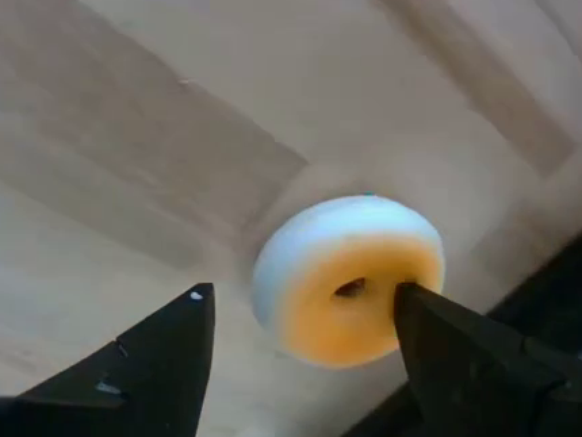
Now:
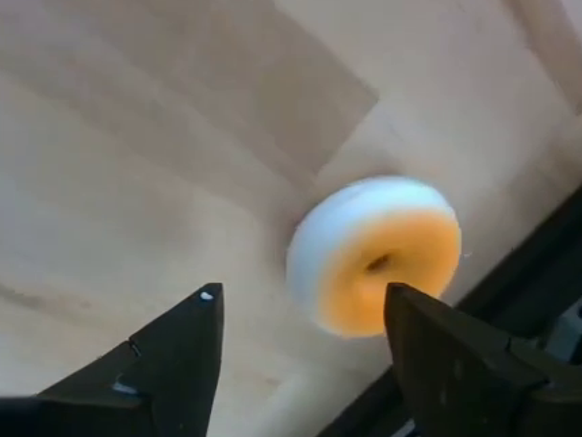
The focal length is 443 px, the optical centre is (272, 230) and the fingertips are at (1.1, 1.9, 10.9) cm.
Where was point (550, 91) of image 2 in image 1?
[508, 151]
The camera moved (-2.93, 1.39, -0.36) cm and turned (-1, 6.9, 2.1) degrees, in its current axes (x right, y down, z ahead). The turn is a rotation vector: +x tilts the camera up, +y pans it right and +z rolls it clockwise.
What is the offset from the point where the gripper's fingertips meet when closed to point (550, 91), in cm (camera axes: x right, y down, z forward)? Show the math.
In image 1: (508, 151)
Lens distortion: small
With the camera's turn undone = (508, 151) rotated by (1, -6.9, -2.1) degrees = (441, 140)
Parallax in x = 441 - 550 = -109 px
Pixels from centre = 441 - 272 = 169 px
Depth = (focal length * move right - pixels from centre * move ahead) / parallax = (443 * (-2.93) - 169 * (-0.36)) / (-109) = (-1297.99 - (-60.84)) / (-109) = -1237.15 / (-109) = 11.4 cm
Right of the camera = (x - centre x) * depth / focal length = (550 - 272) * 11.4 / 443 = 7.2 cm
Down from the camera = (y - centre y) * depth / focal length = (91 - 230) * 11.4 / 443 = -3.6 cm
From the fingertips = (right, down, depth) - fingertips = (7.2, -3.6, 11.4) - (1.1, 1.9, 10.9) = (6.1, -5.5, 0.5) cm
If I closed now, would that point be between the fingertips? no
